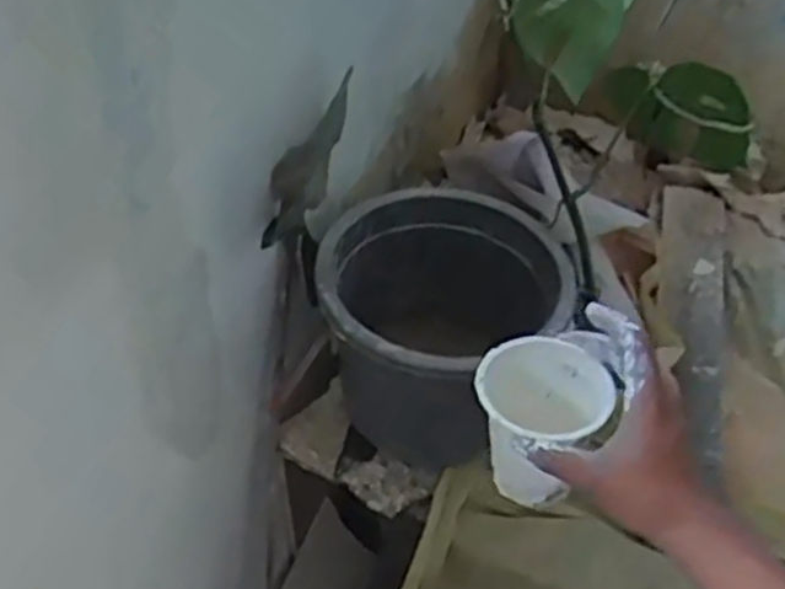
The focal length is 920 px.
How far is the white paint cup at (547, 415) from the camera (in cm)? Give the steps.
Endpoints: (542, 335), (542, 508)
Physical size ~ 12.2 cm
Size in the image = 508 - 335 = 173 px
Depth = focal length * physical size / size in the image = 920 * 12.2 / 173 = 64.9 cm
